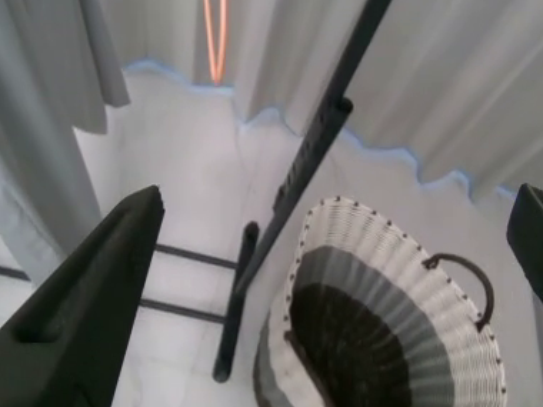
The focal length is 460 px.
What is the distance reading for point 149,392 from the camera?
1.02m

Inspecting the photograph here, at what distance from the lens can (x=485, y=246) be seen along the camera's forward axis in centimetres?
141.0

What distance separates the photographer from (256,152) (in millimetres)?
1361

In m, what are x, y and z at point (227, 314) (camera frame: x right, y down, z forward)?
(-0.104, 0.269, 1.117)

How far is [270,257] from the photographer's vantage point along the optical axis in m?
1.21

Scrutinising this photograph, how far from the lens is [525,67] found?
102.3 centimetres

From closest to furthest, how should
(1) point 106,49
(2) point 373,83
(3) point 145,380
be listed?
(1) point 106,49
(3) point 145,380
(2) point 373,83

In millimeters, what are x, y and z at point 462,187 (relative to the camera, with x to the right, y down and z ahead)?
(640, -53, 1505)

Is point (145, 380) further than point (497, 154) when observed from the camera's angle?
No

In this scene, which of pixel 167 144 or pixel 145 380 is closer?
pixel 145 380

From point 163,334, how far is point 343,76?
31.49 inches

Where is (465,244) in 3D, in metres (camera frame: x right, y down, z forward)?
(0.604, 0.129, 1.395)

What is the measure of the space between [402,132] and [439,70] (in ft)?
0.88

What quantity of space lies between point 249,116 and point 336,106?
2.783ft

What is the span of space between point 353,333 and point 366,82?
672 millimetres

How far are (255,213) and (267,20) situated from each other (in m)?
0.49

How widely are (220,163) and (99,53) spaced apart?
1.718ft

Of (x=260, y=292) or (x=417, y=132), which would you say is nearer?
(x=260, y=292)

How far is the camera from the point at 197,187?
4.169 ft

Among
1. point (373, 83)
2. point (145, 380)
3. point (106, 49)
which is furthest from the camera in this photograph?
point (373, 83)

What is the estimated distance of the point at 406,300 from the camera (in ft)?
2.98

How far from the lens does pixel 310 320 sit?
1.05 metres

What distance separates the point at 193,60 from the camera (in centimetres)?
136.2
